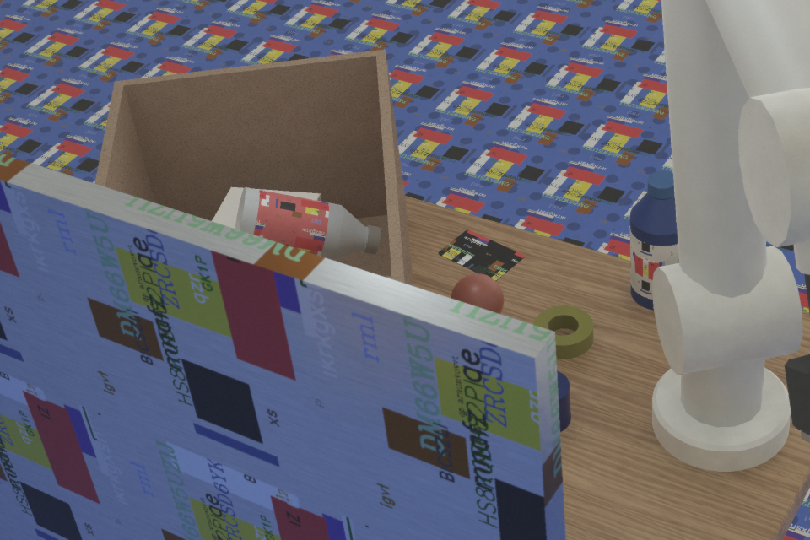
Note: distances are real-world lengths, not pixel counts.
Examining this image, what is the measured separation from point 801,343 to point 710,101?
0.390m

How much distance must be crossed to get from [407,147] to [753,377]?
75.60 inches

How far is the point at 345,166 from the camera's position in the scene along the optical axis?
1.673 metres

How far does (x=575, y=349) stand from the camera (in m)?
1.497

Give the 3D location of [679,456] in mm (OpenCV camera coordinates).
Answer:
(259, 175, 1372)

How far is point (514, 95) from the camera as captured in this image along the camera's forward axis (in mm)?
3301

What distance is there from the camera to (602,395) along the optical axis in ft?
4.781

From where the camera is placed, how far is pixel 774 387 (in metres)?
1.392

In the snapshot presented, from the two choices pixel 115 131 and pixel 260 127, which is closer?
pixel 115 131

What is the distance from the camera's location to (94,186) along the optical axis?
0.816 m

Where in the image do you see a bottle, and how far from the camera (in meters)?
(305, 224), 1.515 meters

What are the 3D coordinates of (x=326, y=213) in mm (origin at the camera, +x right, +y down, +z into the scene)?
(-82, -60, 1526)

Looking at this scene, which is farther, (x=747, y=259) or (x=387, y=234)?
(x=387, y=234)

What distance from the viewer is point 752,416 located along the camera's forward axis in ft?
4.467

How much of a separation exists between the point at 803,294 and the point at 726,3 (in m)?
1.748

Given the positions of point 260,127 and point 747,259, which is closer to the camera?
point 747,259

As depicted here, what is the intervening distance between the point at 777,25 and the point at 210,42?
277.4 cm

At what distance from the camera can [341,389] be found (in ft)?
2.530
